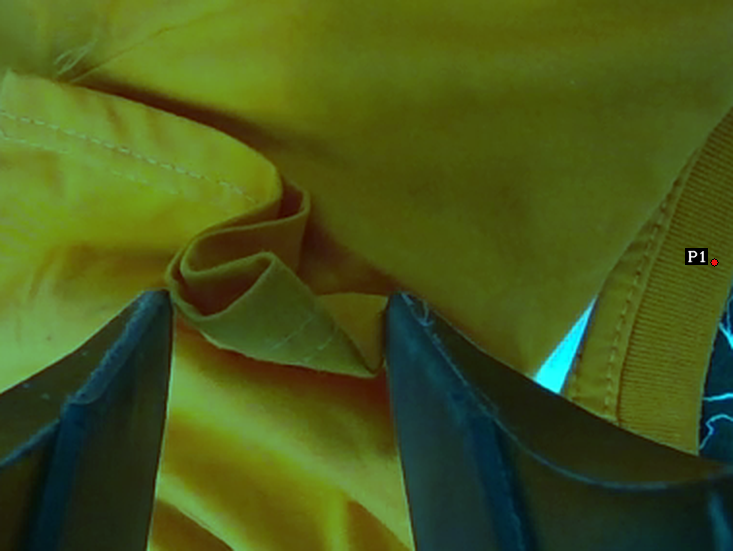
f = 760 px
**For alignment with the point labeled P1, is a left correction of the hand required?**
no

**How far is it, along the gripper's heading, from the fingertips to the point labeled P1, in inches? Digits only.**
0.3

